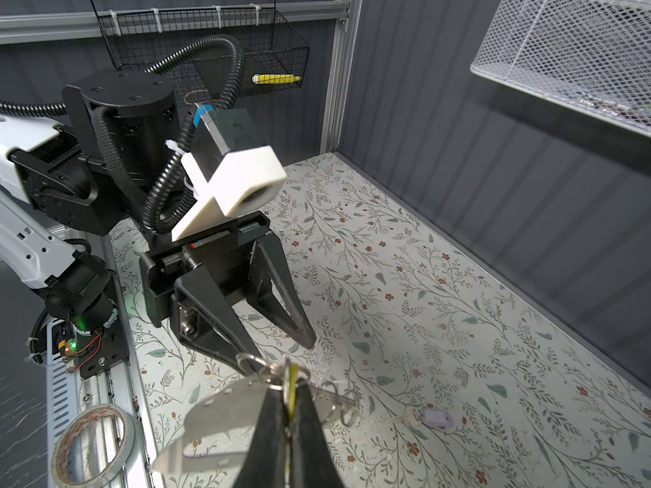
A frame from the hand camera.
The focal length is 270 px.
Checking the floral tabletop at (436, 418) against point (525, 345), the farther from the camera turns out to be point (525, 345).
Point (343, 192) lies at roughly 81.3 centimetres from the camera.
The straight-line distance between point (52, 412) and the floral tabletop at (436, 418) is 58.4 centimetres.
The z-distance from the camera to point (482, 74) is 46.4 centimetres.
Point (52, 412) has a depth from the camera of 36.5 centimetres.
